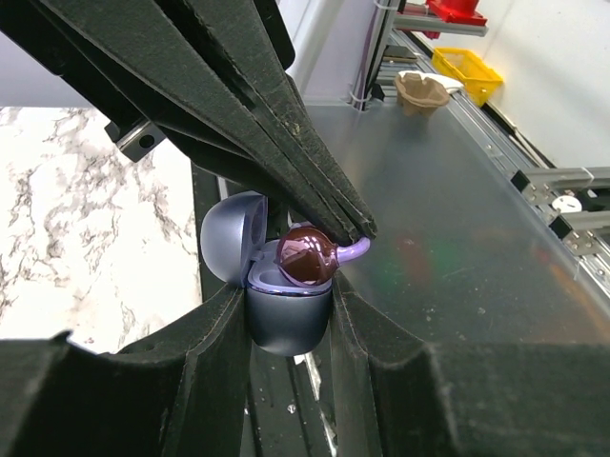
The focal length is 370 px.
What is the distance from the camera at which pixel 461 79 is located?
2462 mm

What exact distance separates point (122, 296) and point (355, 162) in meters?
0.400

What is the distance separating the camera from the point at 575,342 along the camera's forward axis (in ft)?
1.494

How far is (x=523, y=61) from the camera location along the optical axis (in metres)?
2.359

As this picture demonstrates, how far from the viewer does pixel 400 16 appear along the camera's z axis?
1107 millimetres

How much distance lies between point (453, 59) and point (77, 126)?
9.162 ft

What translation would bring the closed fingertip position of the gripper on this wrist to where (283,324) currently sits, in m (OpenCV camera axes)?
(-0.001, 0.008, -0.040)

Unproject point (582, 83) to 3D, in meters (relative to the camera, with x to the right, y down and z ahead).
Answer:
(1.513, -0.824, 2.028)

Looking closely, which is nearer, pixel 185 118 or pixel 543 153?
pixel 185 118

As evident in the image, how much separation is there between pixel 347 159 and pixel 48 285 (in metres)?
0.447

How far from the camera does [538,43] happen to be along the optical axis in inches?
88.68

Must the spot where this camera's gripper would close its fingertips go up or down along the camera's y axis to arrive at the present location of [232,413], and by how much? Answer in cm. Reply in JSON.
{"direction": "down", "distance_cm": 3.3}

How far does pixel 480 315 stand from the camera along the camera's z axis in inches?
17.98

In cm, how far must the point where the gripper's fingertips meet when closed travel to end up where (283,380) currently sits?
25.1

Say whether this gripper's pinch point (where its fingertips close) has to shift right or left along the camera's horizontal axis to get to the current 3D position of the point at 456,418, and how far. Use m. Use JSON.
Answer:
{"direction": "right", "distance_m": 0.020}

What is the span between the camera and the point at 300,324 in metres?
0.110

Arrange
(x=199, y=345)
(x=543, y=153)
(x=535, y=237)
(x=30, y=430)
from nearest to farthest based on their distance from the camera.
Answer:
1. (x=30, y=430)
2. (x=199, y=345)
3. (x=535, y=237)
4. (x=543, y=153)

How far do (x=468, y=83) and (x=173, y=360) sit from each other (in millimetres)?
2846

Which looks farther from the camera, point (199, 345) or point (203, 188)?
point (203, 188)

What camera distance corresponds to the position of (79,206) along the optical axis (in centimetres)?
46.1

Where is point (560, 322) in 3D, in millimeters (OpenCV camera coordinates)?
(323, 114, 471)

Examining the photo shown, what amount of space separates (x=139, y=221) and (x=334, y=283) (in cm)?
40.3

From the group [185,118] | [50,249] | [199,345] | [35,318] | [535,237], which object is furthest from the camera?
[535,237]

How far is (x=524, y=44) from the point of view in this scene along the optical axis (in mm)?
2347

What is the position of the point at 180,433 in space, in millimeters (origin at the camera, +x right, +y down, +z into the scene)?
(-23, 36, 66)

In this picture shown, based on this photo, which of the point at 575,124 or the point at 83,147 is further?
the point at 575,124

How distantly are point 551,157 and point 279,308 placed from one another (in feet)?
8.714
